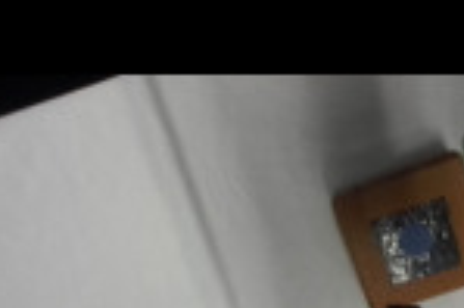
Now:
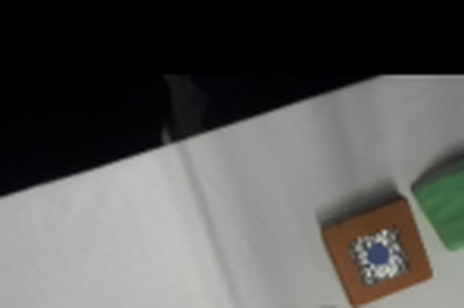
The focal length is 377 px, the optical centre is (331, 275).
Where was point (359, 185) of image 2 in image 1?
[388, 138]
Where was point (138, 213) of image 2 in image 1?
[77, 176]
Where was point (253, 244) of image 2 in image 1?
[237, 222]
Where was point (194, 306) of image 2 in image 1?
[158, 306]
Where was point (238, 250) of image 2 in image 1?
[216, 230]
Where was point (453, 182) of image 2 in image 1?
out of view
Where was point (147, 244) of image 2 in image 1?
[92, 220]
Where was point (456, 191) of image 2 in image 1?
out of view
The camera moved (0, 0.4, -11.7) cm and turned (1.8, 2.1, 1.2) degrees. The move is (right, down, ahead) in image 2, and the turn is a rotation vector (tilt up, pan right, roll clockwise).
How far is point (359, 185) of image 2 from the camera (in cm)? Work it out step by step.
Match in image 1: (388, 138)
Lens distortion: small
Corrected for the turn = (388, 138) rotated by (-1.8, -2.1, -1.2) degrees = (371, 151)
Shift in y = 151 - 185 = -34 px
Pixels from centre = 151 - 275 = -124 px
Depth = (focal length * move down - pixels from centre * move ahead) / shift = (377 * 0.4 - (-124) * (-11.7)) / (-34) = (150.8 - 1450.8) / (-34) = -1300 / (-34) = 38.2 cm
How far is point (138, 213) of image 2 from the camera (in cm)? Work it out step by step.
Match in image 1: (77, 176)
Lens distortion: small
Corrected for the turn = (77, 176) rotated by (-1.8, -2.1, -1.2) degrees = (56, 192)
Shift in x = 56 - 138 = -82 px
Pixels from centre = 56 - 331 = -275 px
Depth = (focal length * move right - pixels from centre * move ahead) / shift = (377 * 0 - (-275) * (-11.7)) / (-82) = (0 - 3217.5) / (-82) = -3217.5 / (-82) = 39.2 cm
